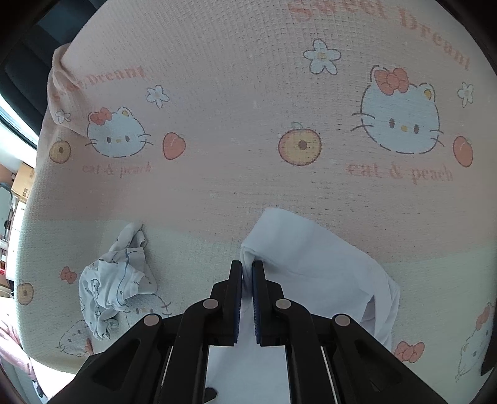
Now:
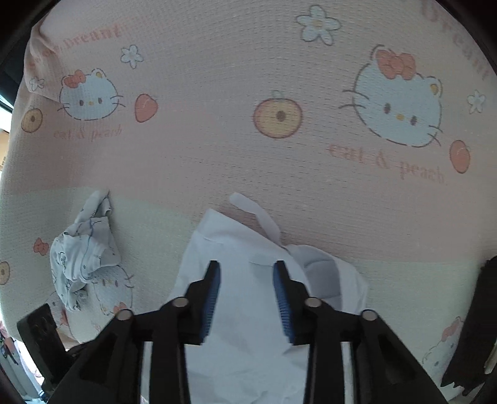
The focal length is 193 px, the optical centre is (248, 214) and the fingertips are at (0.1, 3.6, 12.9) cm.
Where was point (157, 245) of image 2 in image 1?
[196, 273]
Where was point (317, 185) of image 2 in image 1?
[343, 202]
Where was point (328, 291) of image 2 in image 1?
[362, 296]
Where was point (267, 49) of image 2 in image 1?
[282, 85]
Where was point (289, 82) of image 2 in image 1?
[305, 113]
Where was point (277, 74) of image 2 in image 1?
[294, 107]
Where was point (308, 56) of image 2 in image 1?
[319, 87]
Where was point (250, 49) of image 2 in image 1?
[268, 86]
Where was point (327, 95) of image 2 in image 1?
[339, 121]
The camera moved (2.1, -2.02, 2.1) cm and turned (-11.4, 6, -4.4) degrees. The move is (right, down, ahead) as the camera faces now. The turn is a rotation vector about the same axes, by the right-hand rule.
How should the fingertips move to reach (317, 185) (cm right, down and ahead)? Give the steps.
Match in image 1: (343, 202)
Lens distortion: too large to triangulate
Depth by eye ≈ 23.3 cm
Right of the camera ≈ 8.9 cm
Down from the camera ≈ -3.7 cm
Offset = (right, down, depth) - fingertips = (8.9, -3.7, 23.3) - (0.1, 3.6, 12.9) = (8.8, -7.3, 10.4) cm
If I closed now, would that point be between the fingertips? no
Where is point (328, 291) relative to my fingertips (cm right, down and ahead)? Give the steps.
Match in image 1: (362, 296)
Lens distortion: too large to triangulate
Depth by eye ≈ 19.8 cm
Right of the camera ≈ 9.3 cm
Down from the camera ≈ 9.0 cm
Offset = (right, down, depth) - fingertips = (9.3, 9.0, 19.8) - (0.1, 3.6, 12.9) = (9.2, 5.4, 6.9) cm
If I closed now, would that point be between the fingertips? no
